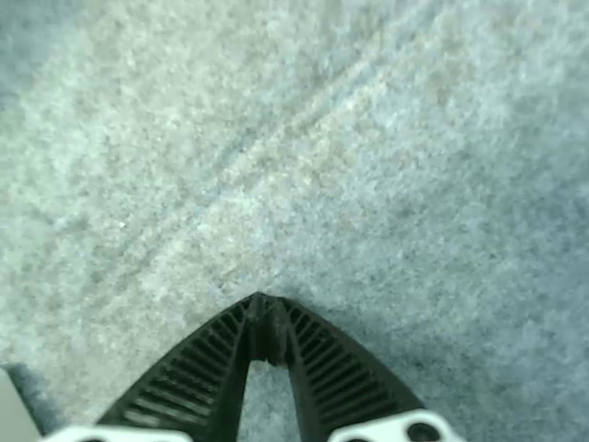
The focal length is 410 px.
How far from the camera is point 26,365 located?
5.06 inches

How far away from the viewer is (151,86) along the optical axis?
0.362ft

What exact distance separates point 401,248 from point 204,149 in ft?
0.199

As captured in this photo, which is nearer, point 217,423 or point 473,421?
point 217,423

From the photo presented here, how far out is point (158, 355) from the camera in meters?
0.126

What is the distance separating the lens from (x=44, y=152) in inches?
4.54

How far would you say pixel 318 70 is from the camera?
0.351ft

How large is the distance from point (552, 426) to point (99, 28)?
0.560 ft

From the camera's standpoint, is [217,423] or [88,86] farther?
[88,86]

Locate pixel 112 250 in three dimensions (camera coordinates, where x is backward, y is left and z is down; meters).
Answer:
(-0.120, 0.055, 0.008)

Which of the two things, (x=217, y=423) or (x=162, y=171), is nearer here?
(x=217, y=423)

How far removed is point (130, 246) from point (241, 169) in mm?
39

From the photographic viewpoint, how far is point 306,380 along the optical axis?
0.290 feet

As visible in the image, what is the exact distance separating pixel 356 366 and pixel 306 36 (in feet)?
0.266

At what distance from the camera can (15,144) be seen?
11.5cm

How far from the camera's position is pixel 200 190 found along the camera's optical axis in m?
0.115

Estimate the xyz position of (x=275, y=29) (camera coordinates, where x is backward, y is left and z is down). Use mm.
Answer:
(-106, 7, -49)

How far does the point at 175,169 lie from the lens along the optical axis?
0.375 feet

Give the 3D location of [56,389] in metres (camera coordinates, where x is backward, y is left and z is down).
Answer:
(-0.130, 0.078, 0.052)

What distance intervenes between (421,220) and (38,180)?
0.108 metres

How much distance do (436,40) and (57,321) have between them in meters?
0.133
